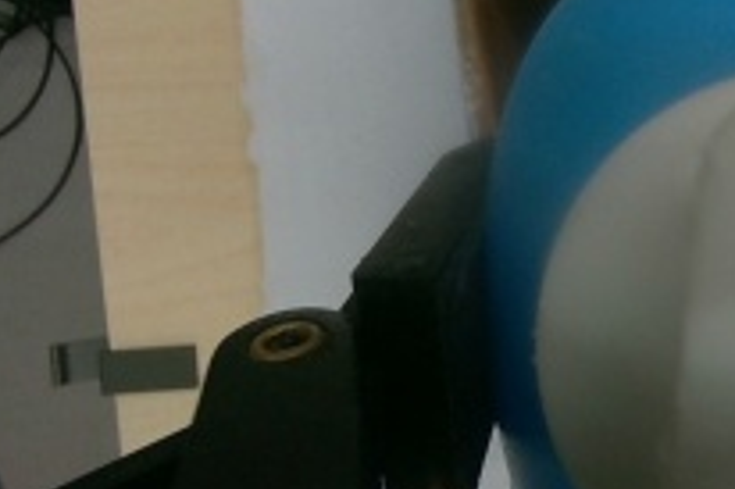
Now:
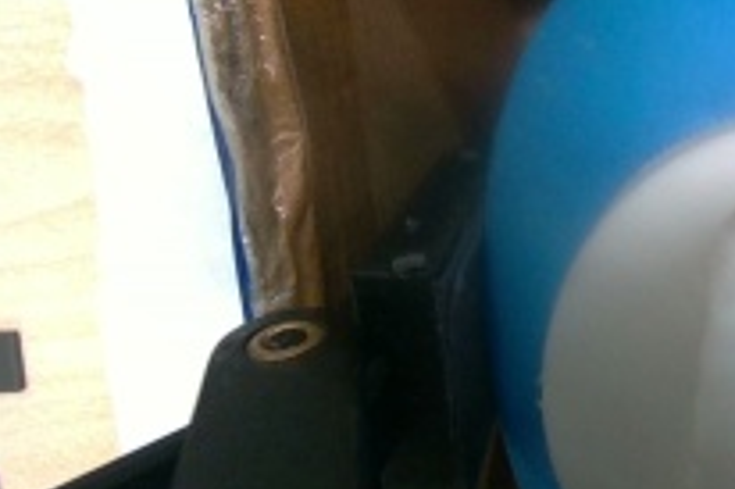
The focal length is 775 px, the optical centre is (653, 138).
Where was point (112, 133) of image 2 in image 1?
[274, 200]
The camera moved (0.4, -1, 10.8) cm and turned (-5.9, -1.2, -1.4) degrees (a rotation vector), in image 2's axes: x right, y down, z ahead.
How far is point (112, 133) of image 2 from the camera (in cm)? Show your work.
Same point in image 1: (274, 200)
Lens distortion: small
Corrected for the turn = (274, 200) rotated by (5.9, 1.2, 1.4) degrees = (294, 111)
Parallax in x = 294 - 112 = 182 px
Pixels from centre = 294 - 653 = -359 px
Depth = (focal length * move right - pixels from centre * move ahead) / parallax = (775 * 0.4 - (-359) * 10.8) / 182 = (310 - (-3877.2)) / 182 = 4187.2 / 182 = 23.0 cm
